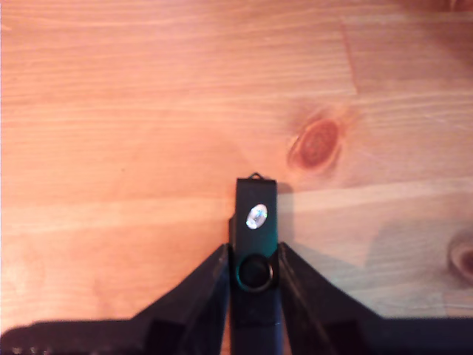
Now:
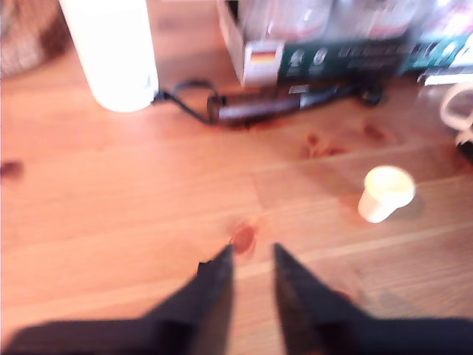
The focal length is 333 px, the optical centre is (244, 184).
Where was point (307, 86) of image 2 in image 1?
out of view
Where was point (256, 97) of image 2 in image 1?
out of view
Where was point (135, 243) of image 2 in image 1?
[133, 129]
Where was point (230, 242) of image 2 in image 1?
[295, 148]
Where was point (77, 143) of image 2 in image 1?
out of view
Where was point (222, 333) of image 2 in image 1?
on the gripper
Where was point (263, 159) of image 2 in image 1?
[365, 2]
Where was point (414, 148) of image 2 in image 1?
out of view
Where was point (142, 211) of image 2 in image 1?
[147, 74]
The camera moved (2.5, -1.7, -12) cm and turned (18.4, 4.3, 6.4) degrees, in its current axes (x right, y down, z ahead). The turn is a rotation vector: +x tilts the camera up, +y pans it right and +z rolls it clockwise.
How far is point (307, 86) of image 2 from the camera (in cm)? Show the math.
In image 1: out of view, so can't triangulate
Depth by eye ≈ 39.0 cm
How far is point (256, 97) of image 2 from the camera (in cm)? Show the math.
In image 1: out of view, so can't triangulate
Depth by eye ≈ 35.4 cm
